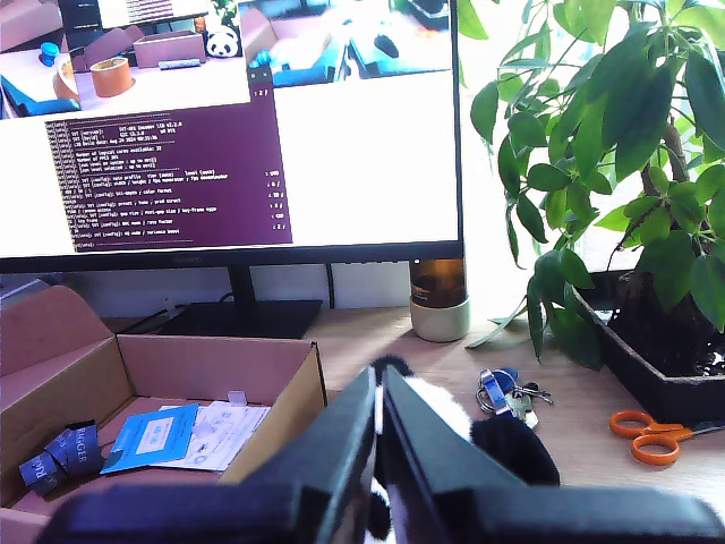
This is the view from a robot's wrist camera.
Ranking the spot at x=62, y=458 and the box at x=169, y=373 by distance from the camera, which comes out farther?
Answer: The box at x=169, y=373 is the more distant one.
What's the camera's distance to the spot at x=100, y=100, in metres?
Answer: I'd estimate 0.542 m.
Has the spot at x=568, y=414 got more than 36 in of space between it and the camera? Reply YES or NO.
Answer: NO
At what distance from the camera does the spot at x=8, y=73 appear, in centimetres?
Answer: Close to 55.2 cm.
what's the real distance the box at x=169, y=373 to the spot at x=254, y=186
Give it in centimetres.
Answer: Somewhere around 20.5 cm.
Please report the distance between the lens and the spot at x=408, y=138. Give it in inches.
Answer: 19.6 in, roughly.
